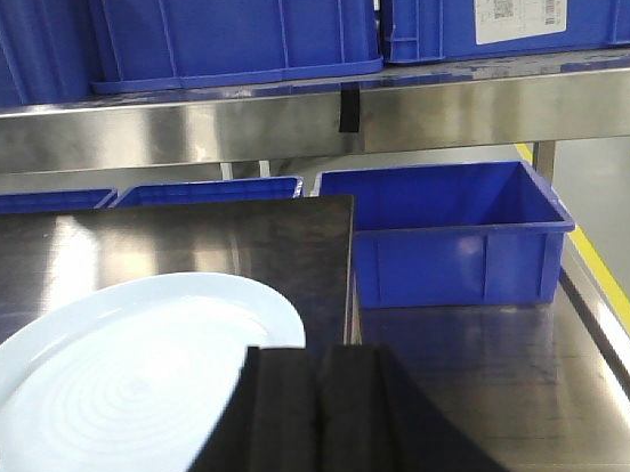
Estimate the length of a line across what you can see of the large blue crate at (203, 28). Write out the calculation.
Real span ≈ 32.0 cm
Opposite edges: (99, 34), (373, 19)
Apparent span = √((373 − 99)² + (34 − 19)²) = 274 px
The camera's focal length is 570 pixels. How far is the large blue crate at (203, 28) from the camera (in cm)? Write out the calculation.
Depth = focal length × real span ÷ apparent span = 570 × 32.0 ÷ 274 = 66.6 cm
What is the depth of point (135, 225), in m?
0.543
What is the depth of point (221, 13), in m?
0.656
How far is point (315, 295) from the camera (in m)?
0.396
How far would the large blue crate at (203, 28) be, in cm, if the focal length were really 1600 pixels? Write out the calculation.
Depth = focal length × real span ÷ apparent span = 1600 × 32.0 ÷ 274 = 186.9 cm
